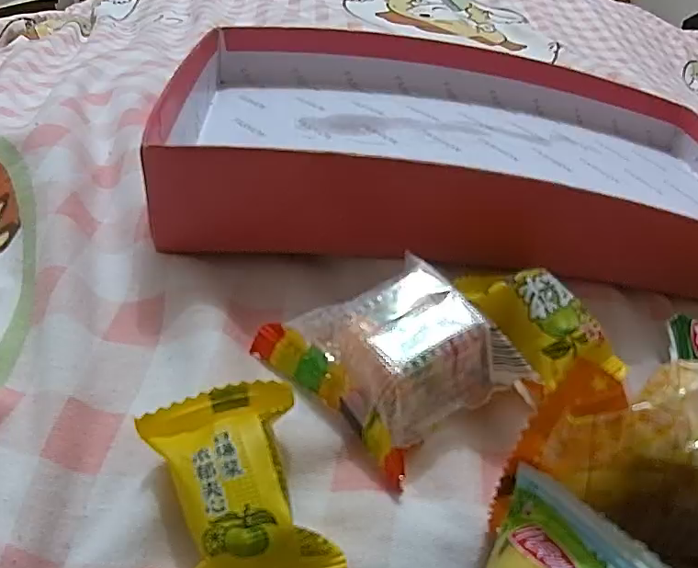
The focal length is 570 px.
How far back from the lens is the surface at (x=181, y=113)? 7.7 in.
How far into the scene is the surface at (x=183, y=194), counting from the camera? Its depth is about 5.7 in.
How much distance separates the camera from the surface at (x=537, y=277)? I'd say 5.7 in.
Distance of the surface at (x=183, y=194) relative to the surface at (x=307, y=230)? 1.3 in or so.
